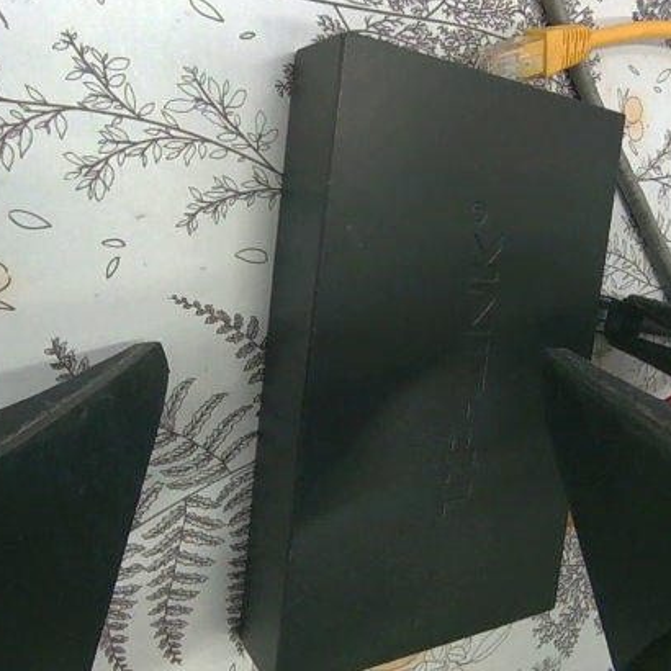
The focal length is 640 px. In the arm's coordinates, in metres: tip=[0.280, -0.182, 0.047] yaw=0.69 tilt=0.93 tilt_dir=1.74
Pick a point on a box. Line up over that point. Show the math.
Box: at (436, 360)
Spot straight below the gripper: (343, 358)
Gap right in the image: about 0.028 m
Gap up in the image: about -0.004 m
Image right, in the arm's axes = (cos(yaw), sin(yaw)) = (cos(0.69), sin(0.69)) = (0.771, 0.637)
Image up, in the arm's axes = (-sin(yaw), cos(yaw)) = (-0.637, 0.771)
Move = gap right * image right + gap up * image up = 0.028 * (0.771, 0.637) + (-0.004) * (-0.637, 0.771) = (0.024, 0.015) m
Target = tip + move = (0.280, -0.182) + (0.024, 0.015) = (0.304, -0.167) m
Length of the move = sqrt(0.024^2 + 0.015^2) = 0.028 m
Already lined up (within 0.02 m)? 0.028 >= 0.02, so no
